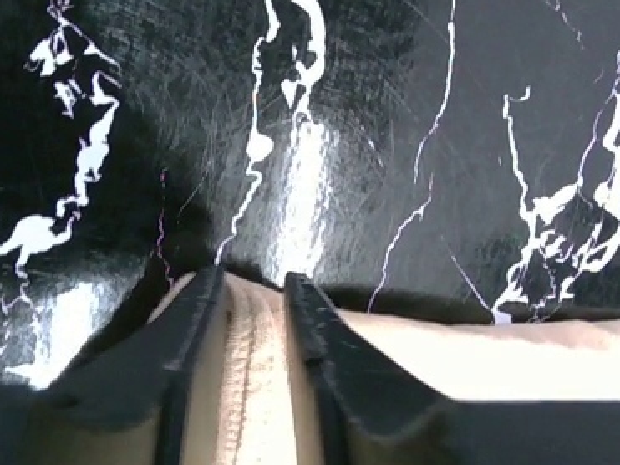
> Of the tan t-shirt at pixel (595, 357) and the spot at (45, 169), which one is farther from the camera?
The tan t-shirt at pixel (595, 357).
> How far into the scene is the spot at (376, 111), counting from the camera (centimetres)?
17.3 centimetres.
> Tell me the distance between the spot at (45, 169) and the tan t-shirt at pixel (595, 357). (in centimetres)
20.0 centimetres.
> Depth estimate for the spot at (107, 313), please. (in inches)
6.1 inches.
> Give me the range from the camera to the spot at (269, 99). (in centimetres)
15.7 centimetres.
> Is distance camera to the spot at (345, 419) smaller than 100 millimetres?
Yes.
